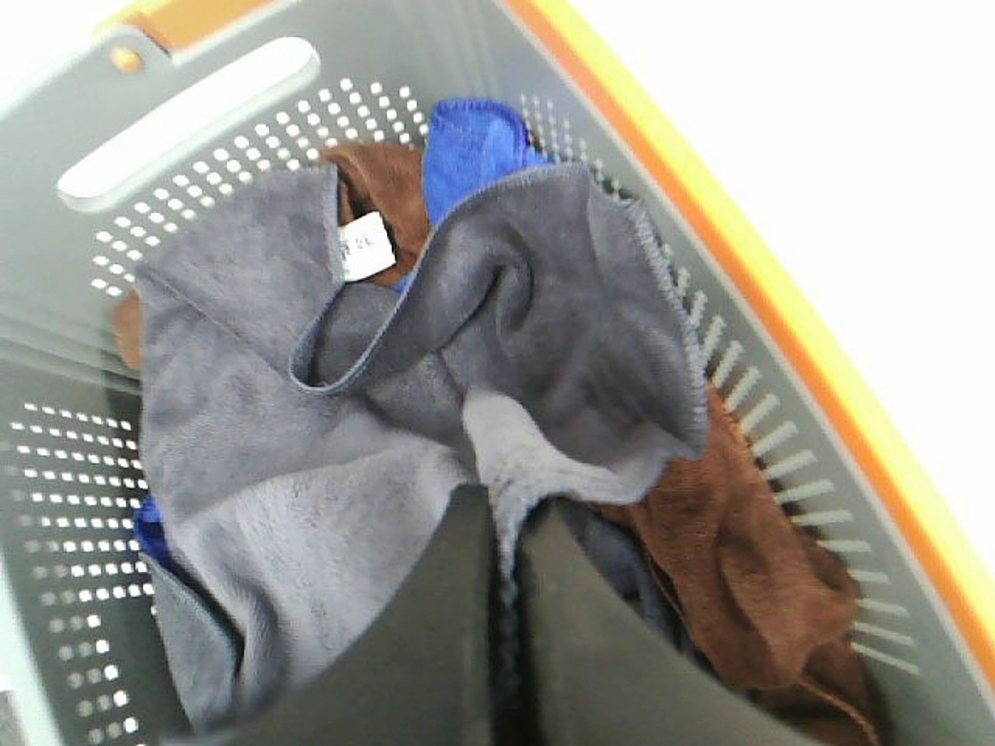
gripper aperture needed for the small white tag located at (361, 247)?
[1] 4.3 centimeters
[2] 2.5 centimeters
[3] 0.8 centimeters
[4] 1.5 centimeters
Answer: 2
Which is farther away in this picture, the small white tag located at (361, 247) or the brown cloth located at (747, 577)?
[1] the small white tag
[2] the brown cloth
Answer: 1
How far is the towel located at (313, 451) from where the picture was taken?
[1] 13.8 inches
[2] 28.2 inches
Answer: 1
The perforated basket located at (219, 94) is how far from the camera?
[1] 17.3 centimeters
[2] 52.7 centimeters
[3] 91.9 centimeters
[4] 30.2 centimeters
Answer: 4
